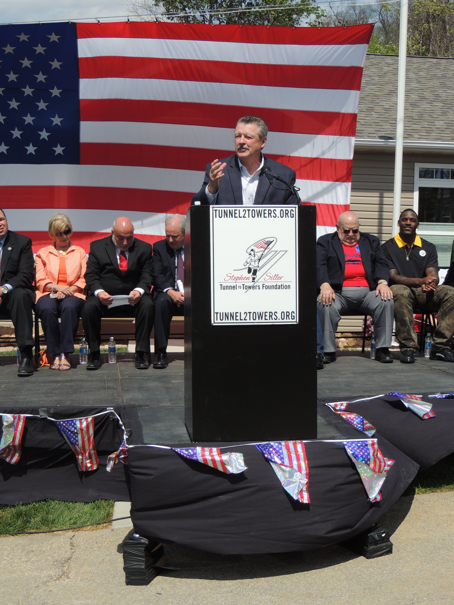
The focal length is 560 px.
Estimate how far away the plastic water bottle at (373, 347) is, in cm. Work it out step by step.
Endpoints: (373, 333), (372, 359)
Actual size: about 23.7 cm
Size in pixels = sqrt((373 - 372)^2 + (359 - 333)^2) = 26 px
Depth = focal length * actual size / size in pixels = 560 * 23.7 / 26 = 510.5 cm
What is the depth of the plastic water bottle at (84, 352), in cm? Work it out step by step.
Endpoints: (83, 336), (84, 364)
Actual size: about 22.7 cm
Size in pixels = sqrt((84 - 83)^2 + (364 - 336)^2) = 28 px
Depth = focal length * actual size / size in pixels = 560 * 22.7 / 28 = 454.0 cm
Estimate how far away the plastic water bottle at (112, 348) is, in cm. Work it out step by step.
Endpoints: (111, 336), (112, 363)
Actual size: about 22.7 cm
Size in pixels = sqrt((112 - 111)^2 + (363 - 336)^2) = 27 px
Depth = focal length * actual size / size in pixels = 560 * 22.7 / 27 = 470.8 cm
